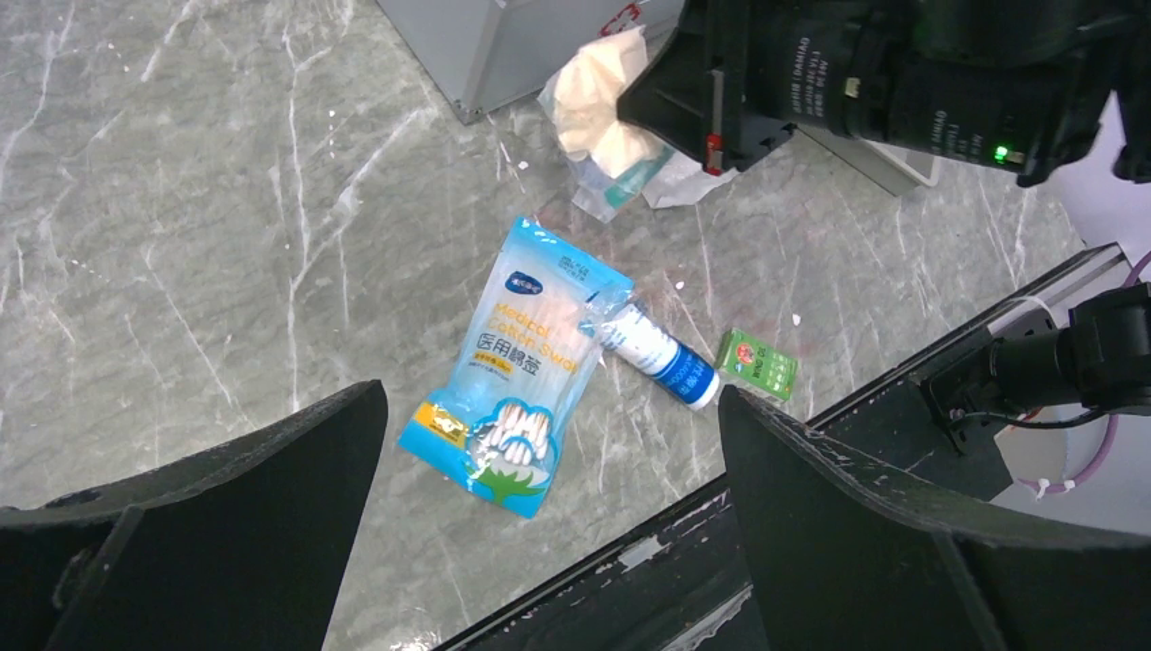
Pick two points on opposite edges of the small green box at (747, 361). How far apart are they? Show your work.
Physical span ≈ 6.0 cm
Endpoints: (719, 347), (793, 384)
Span in pixels = √((793 - 719)² + (384 - 347)²) = 83 px
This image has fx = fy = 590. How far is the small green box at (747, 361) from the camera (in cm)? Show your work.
Distance = focal length × physical span / span in pixels = 590 × 6.0 / 83 = 42.7 cm
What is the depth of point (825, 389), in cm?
45.9
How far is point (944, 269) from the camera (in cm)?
54.5
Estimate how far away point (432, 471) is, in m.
0.341
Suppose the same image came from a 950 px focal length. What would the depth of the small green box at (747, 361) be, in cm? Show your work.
Distance = focal length × physical span / span in pixels = 950 × 6.0 / 83 = 68.7 cm
